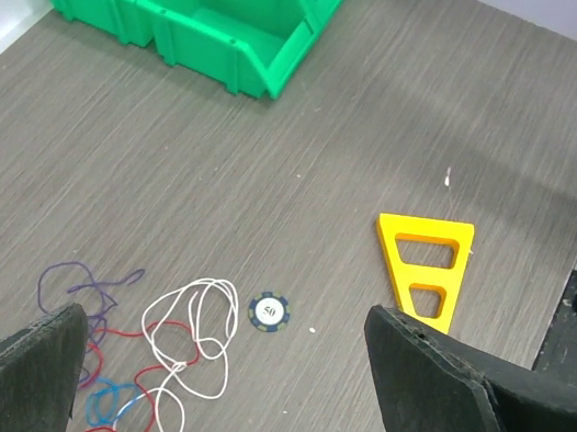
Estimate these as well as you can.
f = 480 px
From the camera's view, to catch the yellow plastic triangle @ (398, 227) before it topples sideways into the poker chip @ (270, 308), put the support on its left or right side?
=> left
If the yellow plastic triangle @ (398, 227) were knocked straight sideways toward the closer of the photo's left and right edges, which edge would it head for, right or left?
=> right
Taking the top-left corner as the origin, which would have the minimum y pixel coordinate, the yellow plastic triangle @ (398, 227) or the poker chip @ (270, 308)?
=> the yellow plastic triangle
